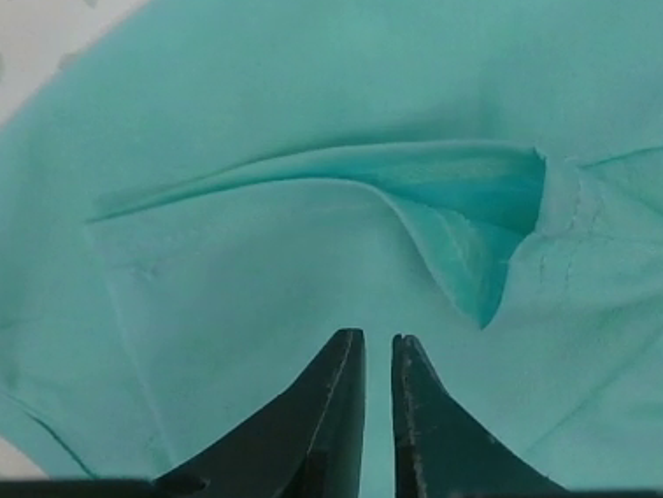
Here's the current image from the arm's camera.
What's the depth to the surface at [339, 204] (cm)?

20 cm or so.

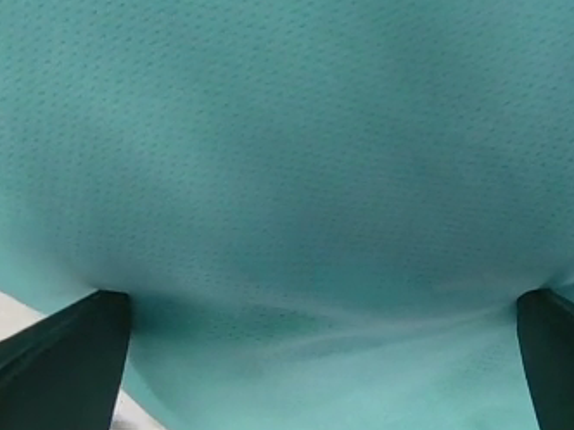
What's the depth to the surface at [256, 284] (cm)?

14 cm or so.

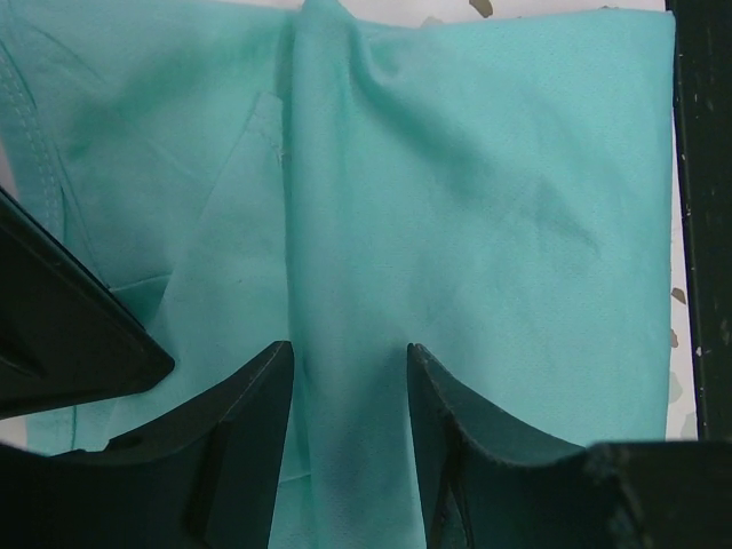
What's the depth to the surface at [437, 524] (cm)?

8 cm or so.

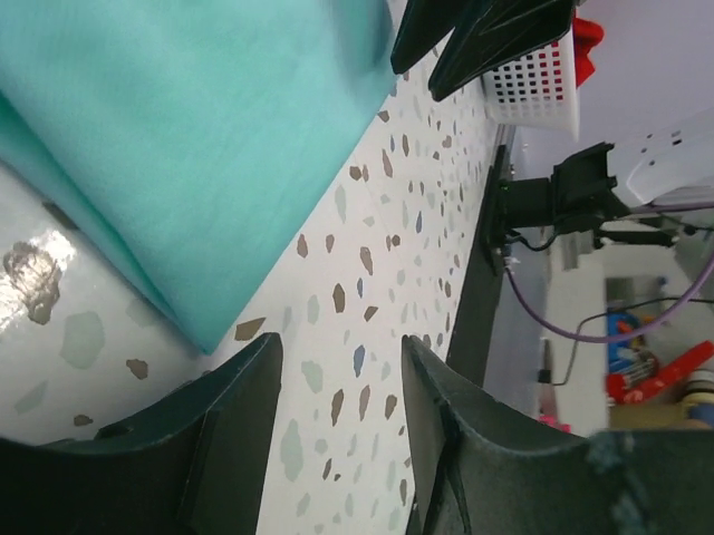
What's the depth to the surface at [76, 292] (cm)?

12 cm or so.

